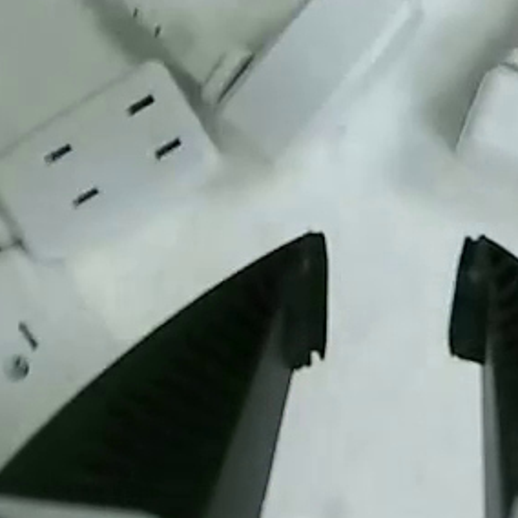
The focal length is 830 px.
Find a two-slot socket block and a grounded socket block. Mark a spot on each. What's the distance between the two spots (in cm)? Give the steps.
Two-slot socket block: pixel (99, 170), depth ≈ 20.5 cm
Grounded socket block: pixel (0, 358), depth ≈ 18.7 cm
Gap in the image plane ≈ 4.5 cm
Depth gap = 20.5 − 18.7 = 1.8 cm
Total distance = √(gap in the image plane² + depth gap²) = √(4.5² + 1.8²) = 4.8 cm
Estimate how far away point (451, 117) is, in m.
0.211
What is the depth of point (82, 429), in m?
0.091
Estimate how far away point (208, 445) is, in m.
0.089
